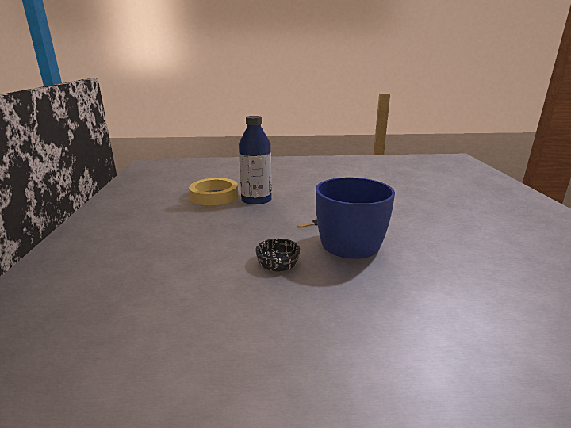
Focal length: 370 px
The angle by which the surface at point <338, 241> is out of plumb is 11 degrees.
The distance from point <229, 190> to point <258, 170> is 0.078 m.
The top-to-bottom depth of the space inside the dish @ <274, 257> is 0.016 m.
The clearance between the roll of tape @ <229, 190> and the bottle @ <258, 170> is 0.010 m.
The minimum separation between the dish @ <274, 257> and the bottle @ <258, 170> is 0.189 m.
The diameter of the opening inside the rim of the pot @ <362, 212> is 0.108 m.
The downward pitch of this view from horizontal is 24 degrees.
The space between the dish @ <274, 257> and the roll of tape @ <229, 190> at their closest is 0.214 m.
